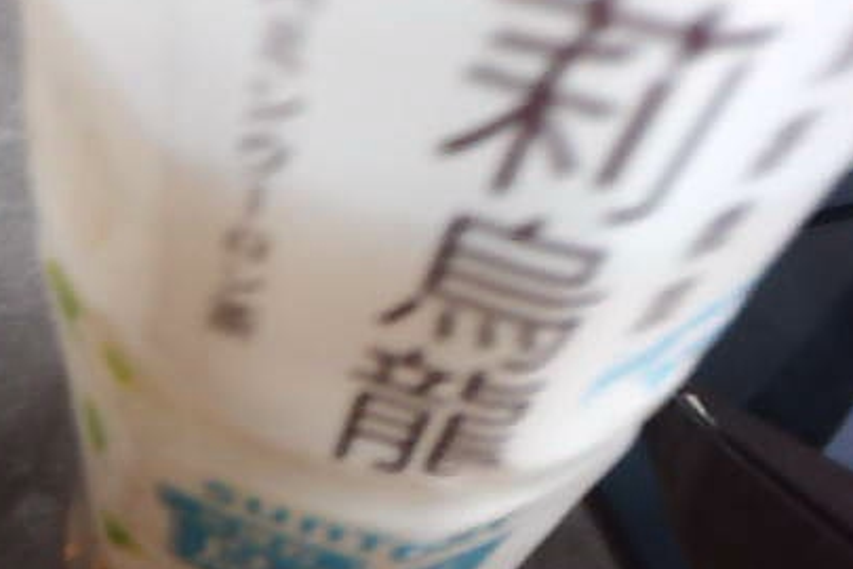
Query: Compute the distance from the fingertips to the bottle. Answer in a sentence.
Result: The gap from the gripper tips to the bottle is around 3.4 inches.
